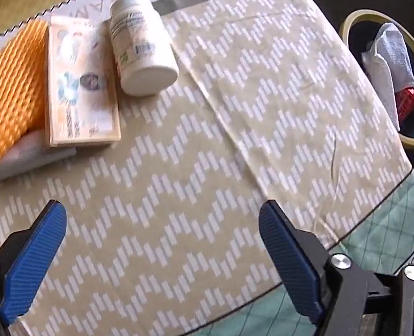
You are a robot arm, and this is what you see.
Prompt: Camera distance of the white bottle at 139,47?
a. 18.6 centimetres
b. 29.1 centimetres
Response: a

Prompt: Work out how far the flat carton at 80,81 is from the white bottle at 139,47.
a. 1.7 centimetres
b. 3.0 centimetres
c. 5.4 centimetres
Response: c

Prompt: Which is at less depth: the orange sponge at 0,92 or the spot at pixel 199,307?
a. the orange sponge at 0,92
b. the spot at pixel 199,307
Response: a

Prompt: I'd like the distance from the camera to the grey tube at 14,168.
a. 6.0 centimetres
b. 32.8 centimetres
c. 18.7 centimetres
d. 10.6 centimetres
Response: c

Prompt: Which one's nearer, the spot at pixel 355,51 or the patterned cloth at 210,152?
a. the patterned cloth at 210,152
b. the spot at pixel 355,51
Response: a

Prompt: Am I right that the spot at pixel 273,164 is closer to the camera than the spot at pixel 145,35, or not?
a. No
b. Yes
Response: a

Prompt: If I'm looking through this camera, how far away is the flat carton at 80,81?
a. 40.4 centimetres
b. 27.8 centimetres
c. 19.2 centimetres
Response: c

